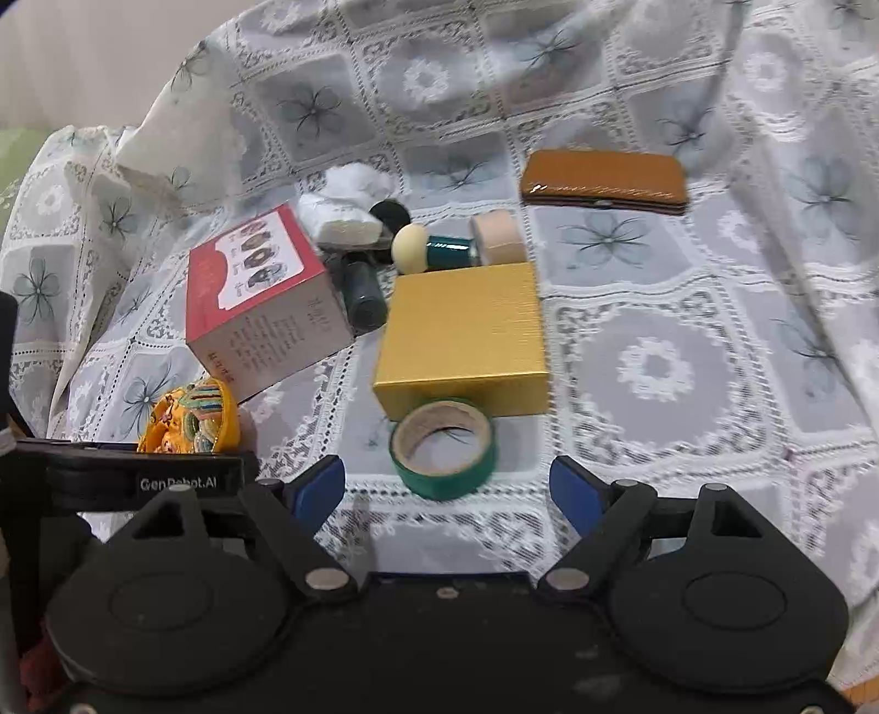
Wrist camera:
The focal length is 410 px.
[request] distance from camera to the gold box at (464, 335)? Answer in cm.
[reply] 20.7 cm
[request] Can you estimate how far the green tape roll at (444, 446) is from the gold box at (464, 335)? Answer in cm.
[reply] 5.6 cm
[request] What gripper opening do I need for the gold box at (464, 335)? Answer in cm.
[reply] 8.3 cm
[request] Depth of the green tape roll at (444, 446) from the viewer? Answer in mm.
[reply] 200 mm
